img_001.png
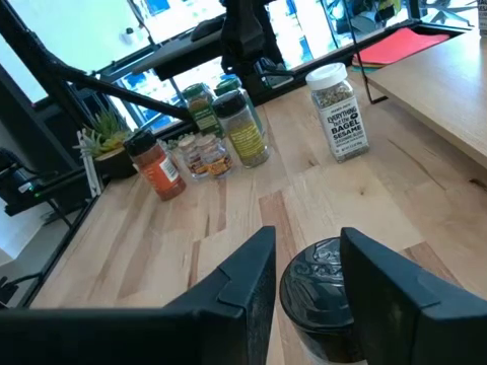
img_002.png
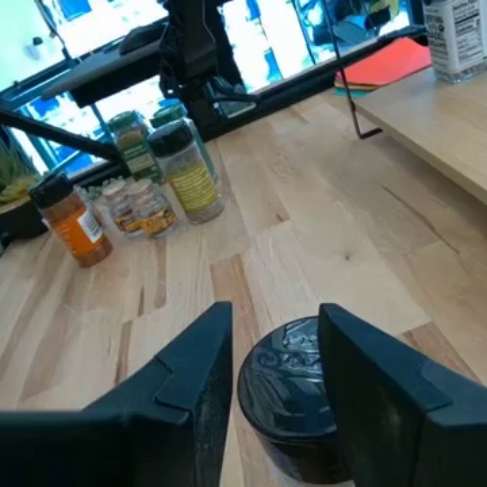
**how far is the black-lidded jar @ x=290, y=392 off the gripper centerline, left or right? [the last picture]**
Something like 4 millimetres right.

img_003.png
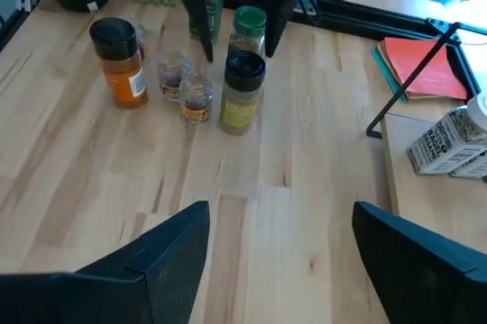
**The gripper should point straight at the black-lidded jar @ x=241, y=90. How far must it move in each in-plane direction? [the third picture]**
25 millimetres left and 20 millimetres up, roughly.

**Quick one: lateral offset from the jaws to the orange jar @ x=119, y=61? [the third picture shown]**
Roughly 157 millimetres left for the orange jar @ x=119, y=61.

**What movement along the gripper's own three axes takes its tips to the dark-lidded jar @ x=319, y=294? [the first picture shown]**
Go 4 millimetres right, 22 millimetres down and 0 millimetres forward.

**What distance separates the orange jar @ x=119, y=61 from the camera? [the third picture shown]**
311 millimetres from the camera.

